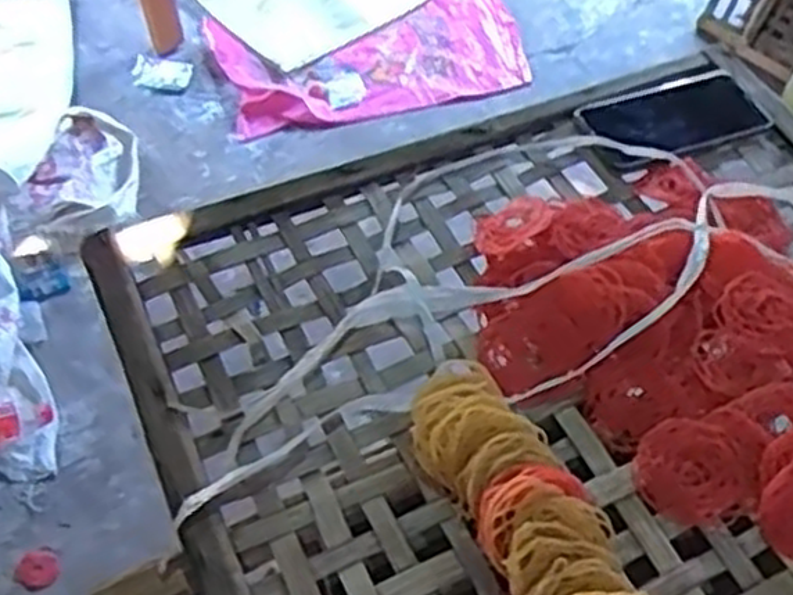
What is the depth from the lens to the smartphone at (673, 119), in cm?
79.6
